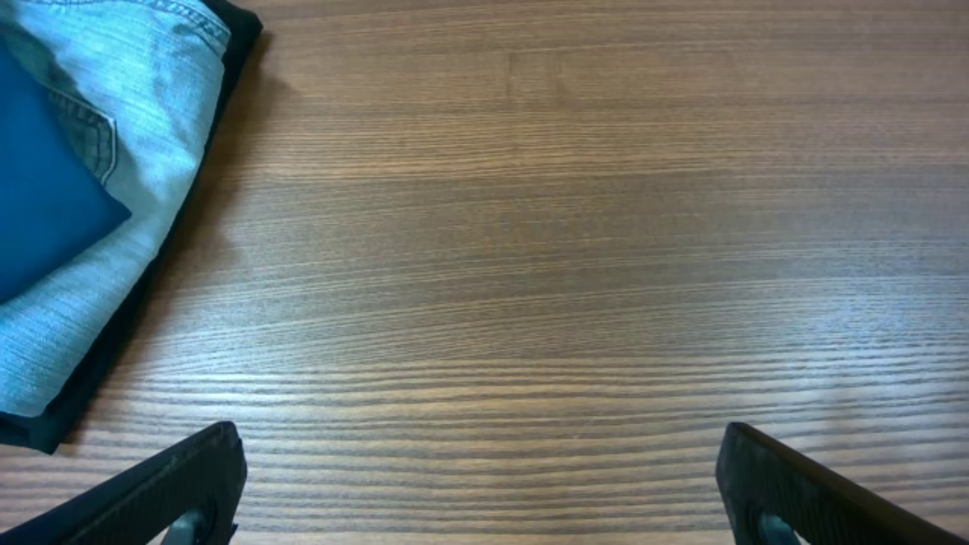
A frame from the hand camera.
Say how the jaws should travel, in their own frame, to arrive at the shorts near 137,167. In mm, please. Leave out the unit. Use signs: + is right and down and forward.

(-189, -8, 191)

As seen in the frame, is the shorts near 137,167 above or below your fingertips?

above

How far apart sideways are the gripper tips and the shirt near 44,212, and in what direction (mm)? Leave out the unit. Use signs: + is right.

-201

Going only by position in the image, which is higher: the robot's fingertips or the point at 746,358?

the point at 746,358

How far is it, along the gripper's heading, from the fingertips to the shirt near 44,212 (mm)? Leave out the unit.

140

